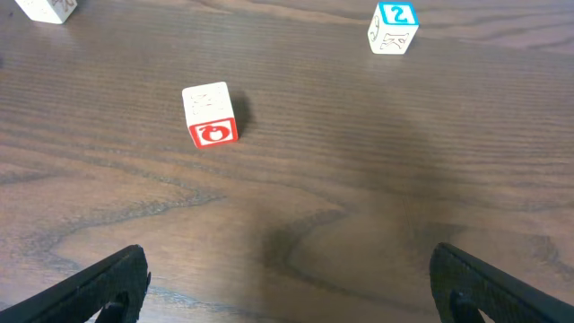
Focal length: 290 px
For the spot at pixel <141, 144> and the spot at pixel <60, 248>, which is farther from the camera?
The spot at pixel <141, 144>
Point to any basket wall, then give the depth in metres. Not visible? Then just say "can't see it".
can't see it
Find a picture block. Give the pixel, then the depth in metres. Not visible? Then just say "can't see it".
<211, 114>, 0.184 m
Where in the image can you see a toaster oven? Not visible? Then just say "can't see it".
can't see it
